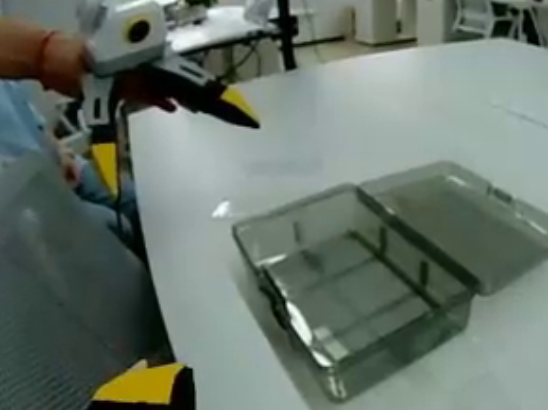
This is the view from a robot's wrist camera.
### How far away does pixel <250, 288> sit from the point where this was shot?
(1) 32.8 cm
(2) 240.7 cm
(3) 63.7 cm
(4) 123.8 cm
1

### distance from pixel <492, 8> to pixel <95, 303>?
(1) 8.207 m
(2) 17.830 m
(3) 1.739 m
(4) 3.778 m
4

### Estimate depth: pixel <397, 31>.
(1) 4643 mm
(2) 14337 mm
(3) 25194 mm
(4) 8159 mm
1

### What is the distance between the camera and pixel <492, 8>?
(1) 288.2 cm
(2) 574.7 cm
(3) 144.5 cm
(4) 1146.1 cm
1

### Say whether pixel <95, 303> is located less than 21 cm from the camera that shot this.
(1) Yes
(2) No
2

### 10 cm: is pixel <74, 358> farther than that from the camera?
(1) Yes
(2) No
1

